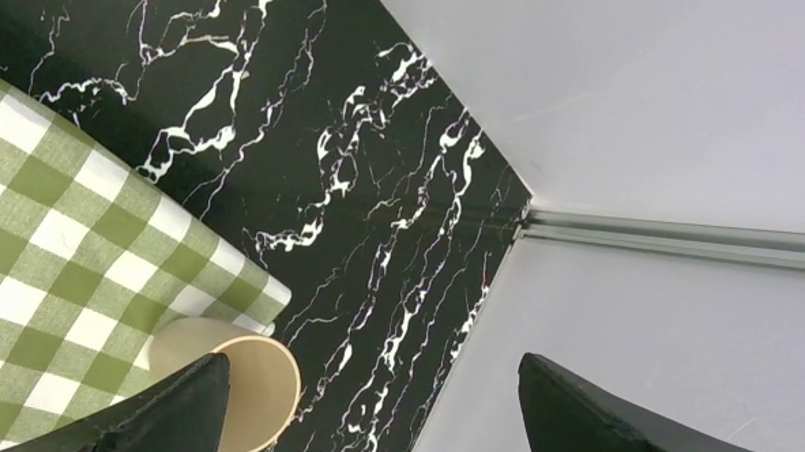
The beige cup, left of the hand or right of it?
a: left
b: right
a
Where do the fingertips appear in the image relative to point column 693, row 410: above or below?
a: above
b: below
a
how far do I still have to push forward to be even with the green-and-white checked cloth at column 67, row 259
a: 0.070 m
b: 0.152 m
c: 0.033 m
b
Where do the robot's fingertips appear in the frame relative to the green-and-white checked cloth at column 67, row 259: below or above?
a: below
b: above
a
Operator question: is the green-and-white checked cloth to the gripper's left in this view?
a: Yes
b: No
a
